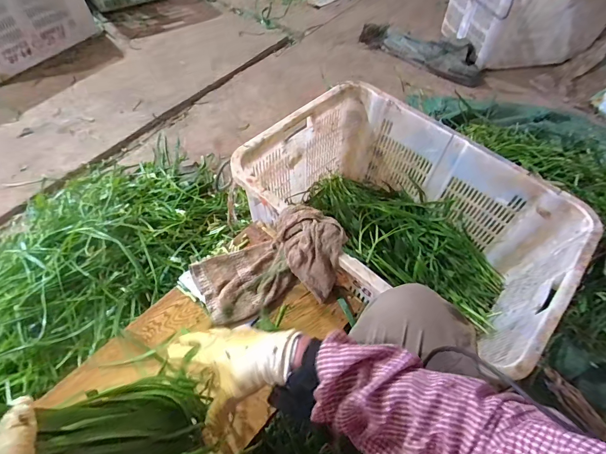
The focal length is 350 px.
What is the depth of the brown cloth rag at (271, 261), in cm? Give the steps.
Endpoints: (206, 308), (347, 237)
Physical size ≈ 30.6 cm
Size in pixels = sqrt((347 - 206)^2 + (308 - 237)^2) = 158 px
Distance = focal length * physical size / size in pixels = 350 * 30.6 / 158 = 67.8 cm
